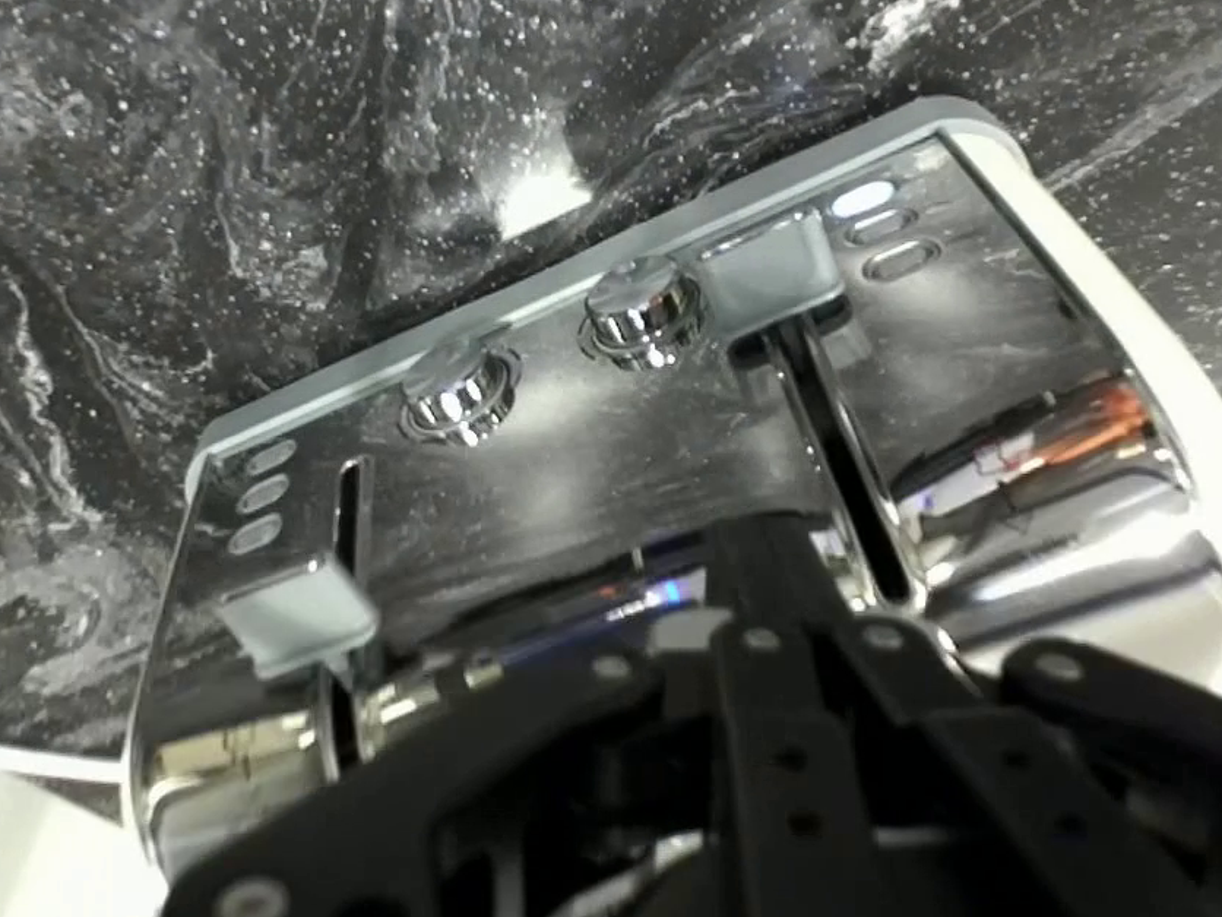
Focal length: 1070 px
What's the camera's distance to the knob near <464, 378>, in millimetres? 276
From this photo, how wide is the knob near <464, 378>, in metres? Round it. 0.03
